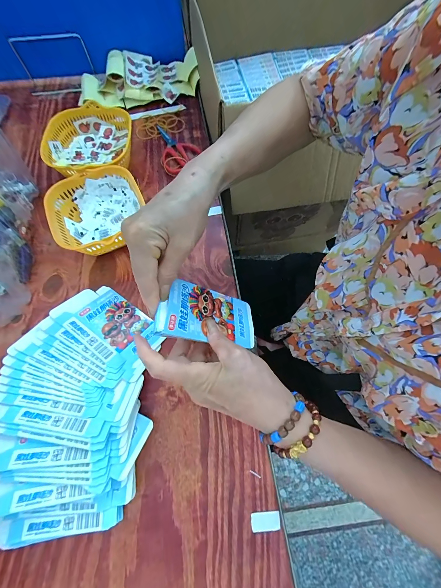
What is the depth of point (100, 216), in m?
0.36
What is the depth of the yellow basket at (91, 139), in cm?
43.8
